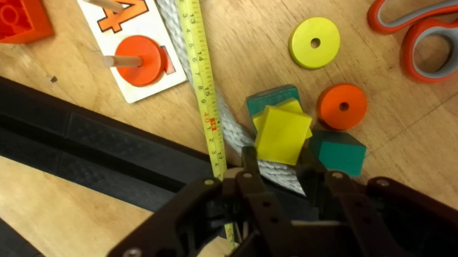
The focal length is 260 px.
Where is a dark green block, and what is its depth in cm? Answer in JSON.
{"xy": [272, 100], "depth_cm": 18.9}
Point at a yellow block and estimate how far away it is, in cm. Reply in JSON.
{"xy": [284, 136], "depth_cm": 16.4}
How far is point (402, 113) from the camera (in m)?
0.214
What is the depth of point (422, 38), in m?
0.199
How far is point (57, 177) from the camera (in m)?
0.249
